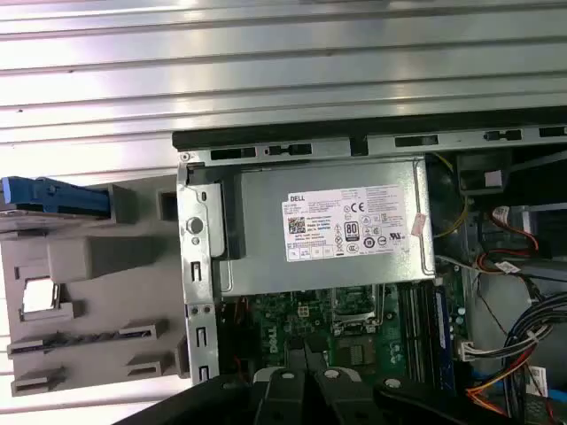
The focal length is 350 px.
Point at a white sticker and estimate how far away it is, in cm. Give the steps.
Location: (353, 221)
Opposite edges: (284, 228), (405, 217)
Apparent size = √((405 - 284)² + (228 - 217)²) = 121 px
True size ≈ 7.7 cm
Depth = focal length · true size / apparent size = 350 · 7.7 / 121 = 22.3 cm
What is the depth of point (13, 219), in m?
0.251
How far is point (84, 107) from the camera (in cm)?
38.1
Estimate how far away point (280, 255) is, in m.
0.219
